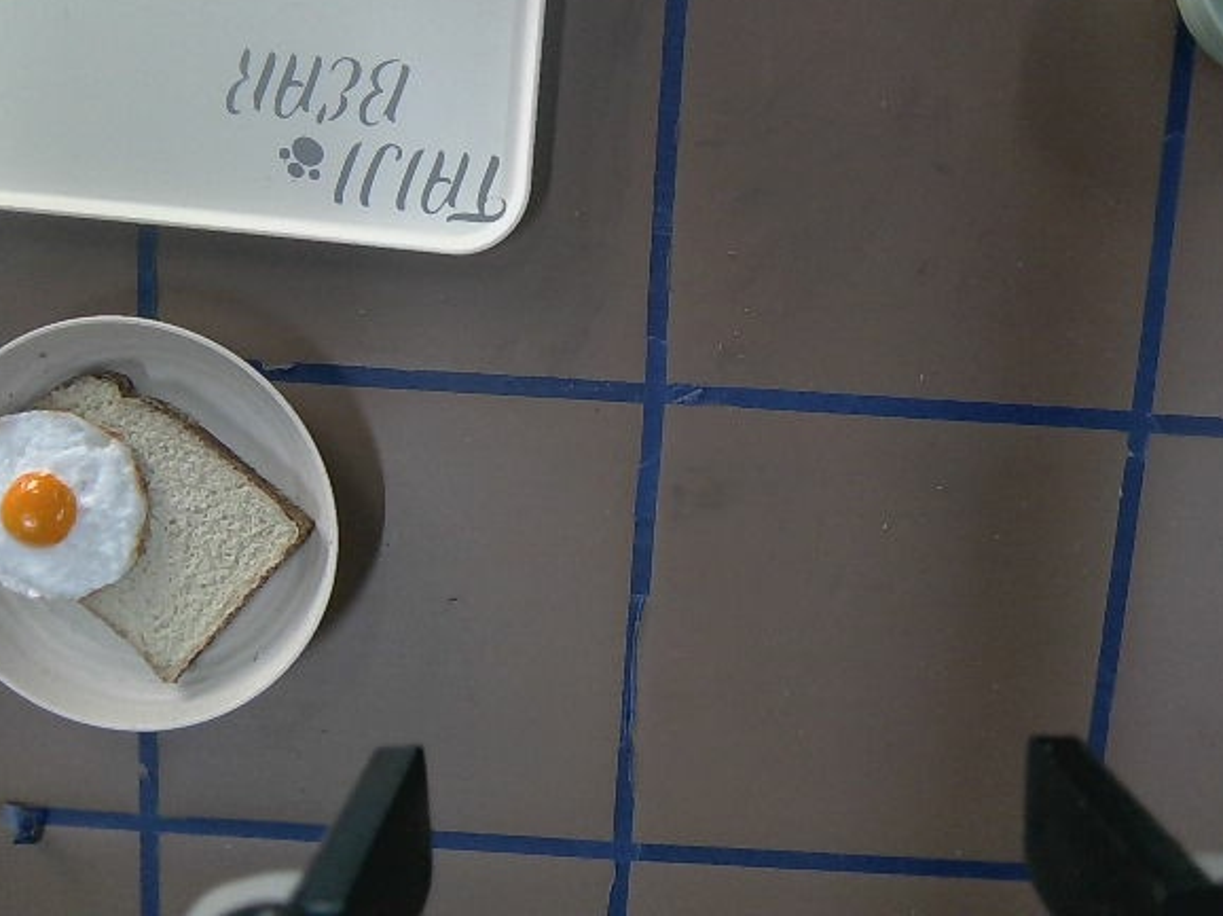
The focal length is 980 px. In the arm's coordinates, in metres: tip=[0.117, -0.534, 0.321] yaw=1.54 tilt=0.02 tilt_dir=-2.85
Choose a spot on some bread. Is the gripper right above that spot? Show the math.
Bread: at (223, 529)
Going straight down, the gripper lands at: (679, 478)
Offset right in the picture ≈ -0.218 m
Offset up in the picture ≈ -0.018 m
Picture right, in the arm's axes = (cos(yaw), sin(yaw)) = (cos(1.54), sin(1.54)) = (0.031, 1.000)
Picture up, in the arm's axes = (-sin(yaw), cos(yaw)) = (-1.000, 0.031)
Move = offset right × picture right + offset up × picture up = -0.218 × (0.031, 1.000) + (-0.018) × (-1.000, 0.031) = (0.011, -0.219) m
Goal = tip + move = (0.117, -0.534) + (0.011, -0.219) = (0.128, -0.753) m
Length of the move = √(0.011² + (-0.219)²) = 0.219 m
Lined up (within 0.02 m)? 0.219 ≥ 0.02, so no
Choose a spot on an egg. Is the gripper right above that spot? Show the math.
Egg: at (58, 508)
Going straight down, the gripper lands at: (679, 478)
Offset right in the picture ≈ -0.288 m
Offset up in the picture ≈ -0.005 m
Picture right, in the arm's axes = (cos(yaw), sin(yaw)) = (cos(1.54), sin(1.54)) = (0.031, 1.000)
Picture up, in the arm's axes = (-sin(yaw), cos(yaw)) = (-1.000, 0.031)
Move = offset right × picture right + offset up × picture up = -0.288 × (0.031, 1.000) + (-0.005) × (-1.000, 0.031) = (-0.004, -0.288) m
Goal = tip + move = (0.117, -0.534) + (-0.004, -0.288) = (0.113, -0.822) m
Length of the move = √((-0.004)² + (-0.288)²) = 0.288 m
Lined up (within 0.02 m)? 0.288 ≥ 0.02, so no
